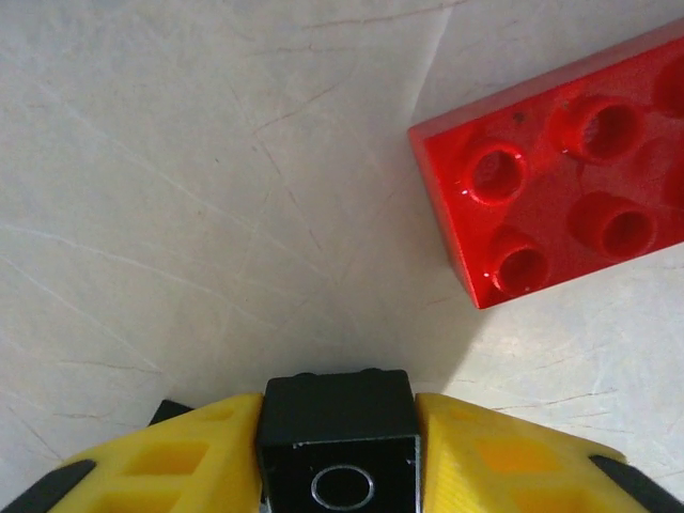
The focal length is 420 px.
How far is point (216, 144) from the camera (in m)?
0.08
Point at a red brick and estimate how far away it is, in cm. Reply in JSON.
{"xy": [556, 230], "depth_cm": 6.7}
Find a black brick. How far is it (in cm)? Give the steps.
Location: (337, 460)
Edges: (257, 440), (420, 440)
Size in the image = 420 - 257 = 163 px
True size: about 3.0 cm
Distance = focal length * true size / size in the image = 420 * 3.0 / 163 = 7.7 cm
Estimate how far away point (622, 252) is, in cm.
6.6
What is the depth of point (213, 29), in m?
0.07
